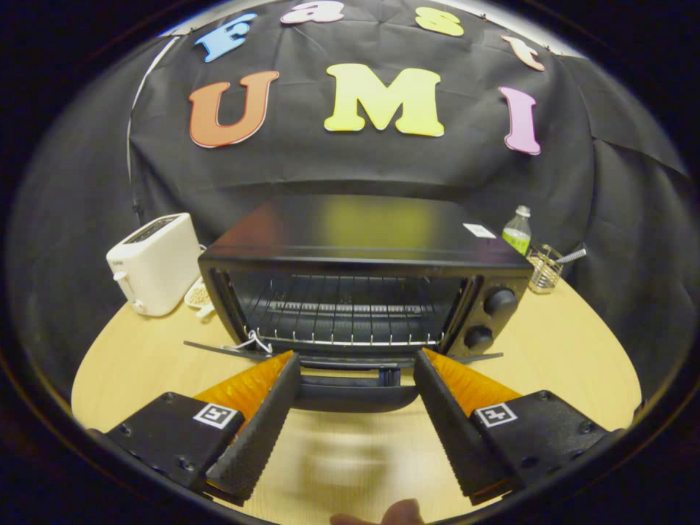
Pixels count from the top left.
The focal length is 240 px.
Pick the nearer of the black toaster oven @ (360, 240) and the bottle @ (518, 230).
The black toaster oven, it seems.

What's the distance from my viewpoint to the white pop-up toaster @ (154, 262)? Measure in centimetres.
It's 31.7 centimetres away.

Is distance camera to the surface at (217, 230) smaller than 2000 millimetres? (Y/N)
Y

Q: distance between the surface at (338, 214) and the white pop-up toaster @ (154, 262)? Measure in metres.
It's about 0.339 metres.

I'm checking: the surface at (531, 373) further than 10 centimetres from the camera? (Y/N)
Y

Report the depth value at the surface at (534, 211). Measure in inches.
The camera is 25.8 inches from the surface at (534, 211).

